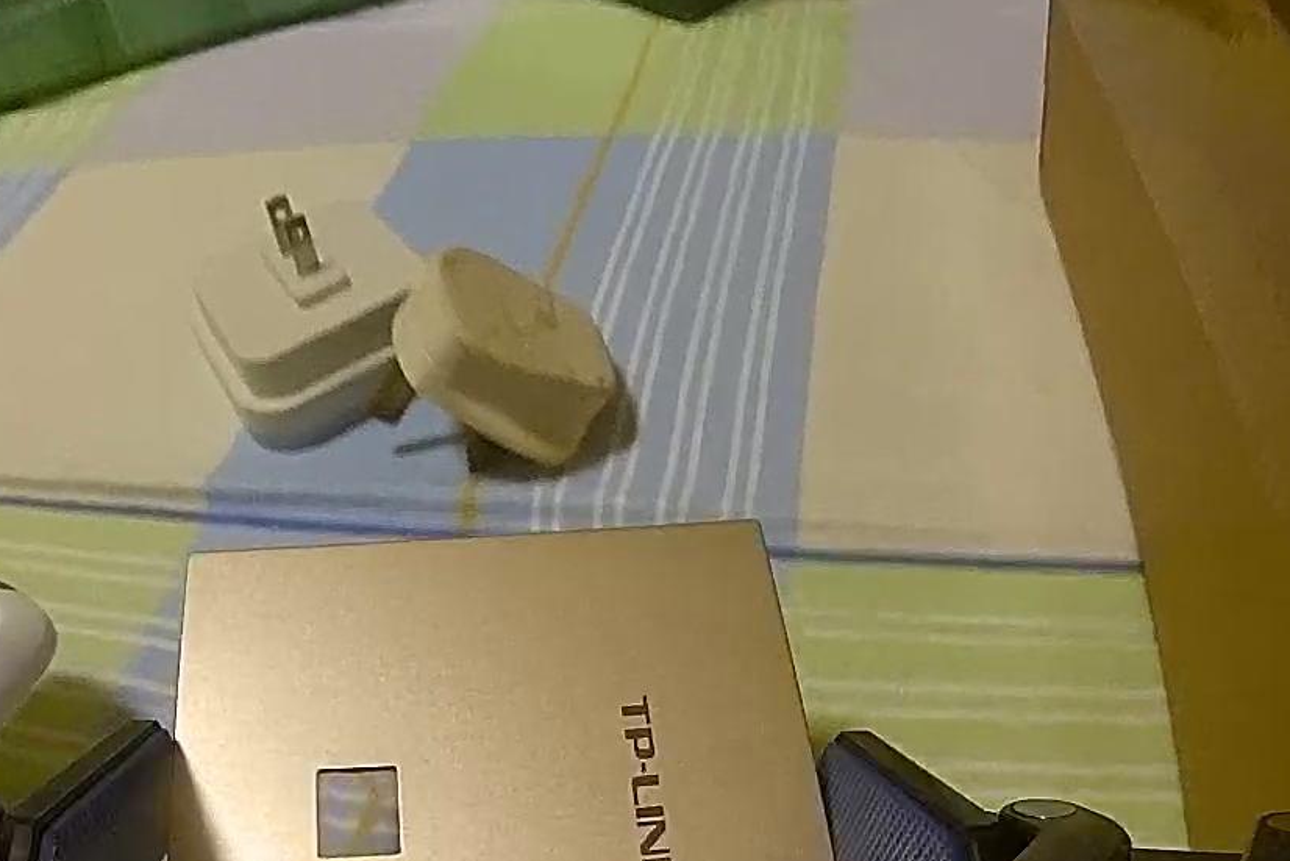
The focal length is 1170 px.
1. Would the white plug adapter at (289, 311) need to be nudged right or left to be horizontally centred in the image?
right
2. Is a gripper opening of 4 cm wide enough to fit around the white plug adapter?
no
